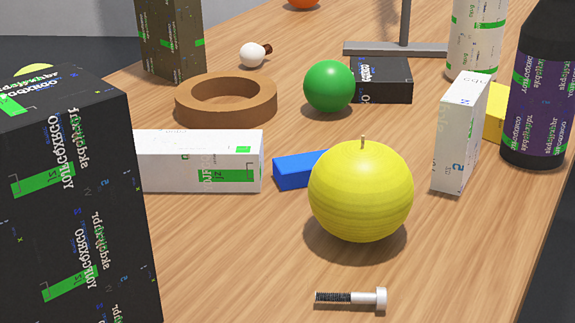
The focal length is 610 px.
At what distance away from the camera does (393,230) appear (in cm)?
44.8

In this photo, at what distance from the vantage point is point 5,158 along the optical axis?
28.5cm

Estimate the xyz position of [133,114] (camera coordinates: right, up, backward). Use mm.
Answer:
(-170, 52, -674)

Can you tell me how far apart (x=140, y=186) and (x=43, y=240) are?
59 millimetres

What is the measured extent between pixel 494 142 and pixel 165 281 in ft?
1.151

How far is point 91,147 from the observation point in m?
0.315

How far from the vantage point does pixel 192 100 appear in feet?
2.112

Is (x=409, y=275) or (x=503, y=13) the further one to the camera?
(x=503, y=13)

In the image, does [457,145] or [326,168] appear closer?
[326,168]

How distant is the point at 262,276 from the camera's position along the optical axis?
1.431ft

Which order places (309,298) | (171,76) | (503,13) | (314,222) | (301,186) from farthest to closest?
(171,76) > (503,13) > (301,186) > (314,222) > (309,298)

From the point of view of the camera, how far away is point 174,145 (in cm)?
52.5

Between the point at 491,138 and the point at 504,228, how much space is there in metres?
0.146

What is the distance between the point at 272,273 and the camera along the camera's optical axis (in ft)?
1.438

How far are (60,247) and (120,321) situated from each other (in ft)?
0.241

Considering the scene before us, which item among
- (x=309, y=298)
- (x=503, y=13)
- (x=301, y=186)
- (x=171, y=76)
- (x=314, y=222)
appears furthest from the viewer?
(x=171, y=76)

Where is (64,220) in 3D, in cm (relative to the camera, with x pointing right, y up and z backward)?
(-11.7, -3.1, -31.9)

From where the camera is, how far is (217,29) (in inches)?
36.63

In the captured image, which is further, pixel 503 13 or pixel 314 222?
pixel 503 13

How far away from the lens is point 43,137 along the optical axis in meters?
0.295

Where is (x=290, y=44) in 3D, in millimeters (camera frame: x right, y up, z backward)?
(4, 166, -863)

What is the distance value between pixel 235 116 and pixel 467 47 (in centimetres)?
28.2

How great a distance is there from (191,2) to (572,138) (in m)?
0.435
